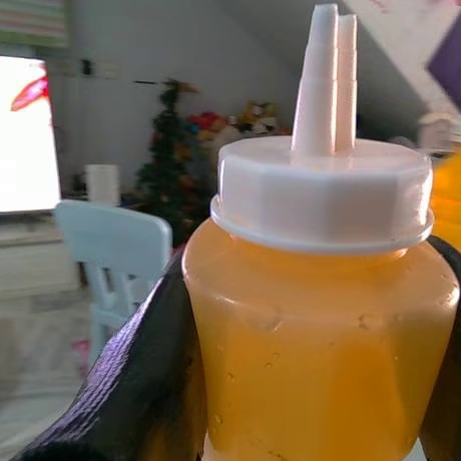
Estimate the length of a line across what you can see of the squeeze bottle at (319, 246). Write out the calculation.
Actual span ≈ 4.0 cm
Edges: (183, 260), (427, 235)
Apparent span = sqrt((427 - 183)^2 + (260 - 235)^2) = 245 px
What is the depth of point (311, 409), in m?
0.061
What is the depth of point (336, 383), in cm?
5.9
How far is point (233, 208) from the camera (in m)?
0.063
